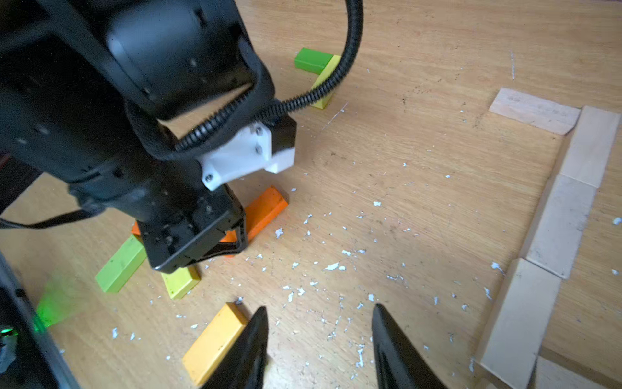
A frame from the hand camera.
Is the yellow-orange block at pixel (214,339) to your left, gripper-wise? yes
Report the distance the yellow-orange block at pixel (214,339) lies ahead of the fingertips along the gripper's heading. about 64 mm
In the wrist cam, what up/down offset separates the end effector's pointing axis from the yellow-orange block at pixel (214,339)? 121 mm down
